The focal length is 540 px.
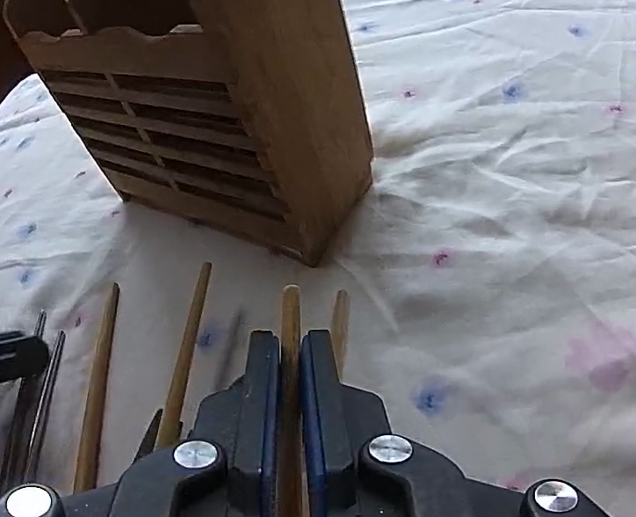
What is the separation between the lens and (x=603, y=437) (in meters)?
0.158

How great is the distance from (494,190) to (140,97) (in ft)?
0.525

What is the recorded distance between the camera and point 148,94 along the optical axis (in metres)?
0.200

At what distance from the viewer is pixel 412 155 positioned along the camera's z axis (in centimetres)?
26.4

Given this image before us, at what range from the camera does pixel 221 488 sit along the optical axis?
75 millimetres

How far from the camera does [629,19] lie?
0.955 ft

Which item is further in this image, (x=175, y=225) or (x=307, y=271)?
(x=175, y=225)

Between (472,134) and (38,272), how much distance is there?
25.1 cm

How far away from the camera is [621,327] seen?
0.589 feet

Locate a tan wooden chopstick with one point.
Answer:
(290, 308)

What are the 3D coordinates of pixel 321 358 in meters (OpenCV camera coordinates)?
(0.001, 0.020, 0.106)

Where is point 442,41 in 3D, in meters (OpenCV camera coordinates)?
(0.082, -0.137, 0.322)

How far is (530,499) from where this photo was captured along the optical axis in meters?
0.067

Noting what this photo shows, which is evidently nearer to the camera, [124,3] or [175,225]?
[124,3]

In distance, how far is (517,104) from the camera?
0.267 m

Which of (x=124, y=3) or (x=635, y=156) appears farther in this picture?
(x=635, y=156)

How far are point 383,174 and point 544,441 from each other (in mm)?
148

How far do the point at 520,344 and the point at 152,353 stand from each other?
0.153m
